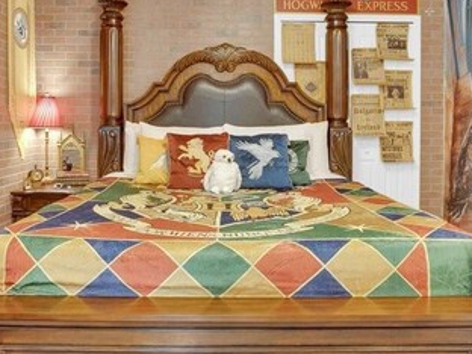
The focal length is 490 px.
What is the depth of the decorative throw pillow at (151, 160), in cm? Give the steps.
Opposite edges: (151, 136), (151, 184)
Real span: about 33.4 cm
Apparent span = 184 - 136 = 48 px
Distance = focal length * real span / apparent span = 490 * 33.4 / 48 = 341.0 cm
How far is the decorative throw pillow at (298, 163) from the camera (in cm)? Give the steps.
Opposite edges: (298, 140), (300, 186)
Real span: about 33.2 cm
Apparent span = sqrt((300 - 298)^2 + (186 - 140)^2) = 46 px
Distance = focal length * real span / apparent span = 490 * 33.2 / 46 = 353.7 cm
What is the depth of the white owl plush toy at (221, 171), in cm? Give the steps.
Opposite edges: (221, 148), (221, 194)
Real span: about 29.0 cm
Apparent span = 194 - 148 = 46 px
Distance = focal length * real span / apparent span = 490 * 29.0 / 46 = 308.9 cm
